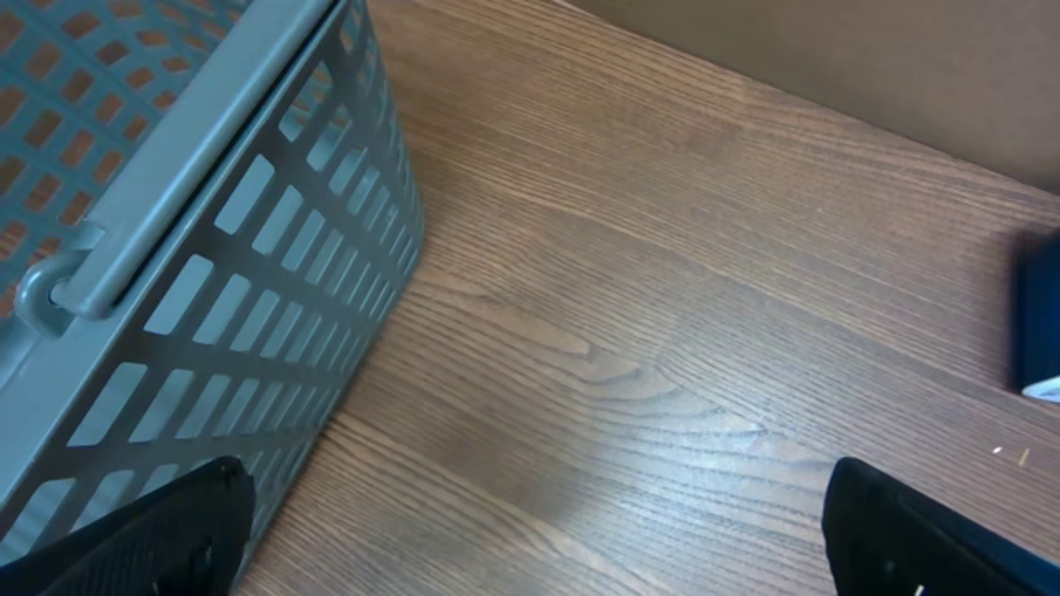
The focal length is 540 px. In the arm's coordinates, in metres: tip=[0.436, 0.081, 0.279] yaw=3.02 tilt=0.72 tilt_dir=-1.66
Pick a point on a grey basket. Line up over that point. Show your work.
Grey basket: pixel (196, 305)
Going straight down, the gripper lands at: (539, 458)
Error right in the image ≈ -0.102 m
Error up in the image ≈ 0.047 m
Image right, in the arm's axes = (cos(yaw), sin(yaw)) = (cos(3.02), sin(3.02)) = (-0.993, 0.121)
Image up, in the arm's axes = (-sin(yaw), cos(yaw)) = (-0.121, -0.993)
Move = error right * image right + error up * image up = -0.102 * (-0.993, 0.121) + 0.047 * (-0.121, -0.993) = (0.096, -0.059) m
Goal = tip + move = (0.436, 0.081) + (0.096, -0.059) = (0.532, 0.022) m
Distance to move = sqrt(0.096^2 + (-0.059)^2) = 0.113 m
Lined up before moving (within 0.02 m)? 0.113 >= 0.02, so no
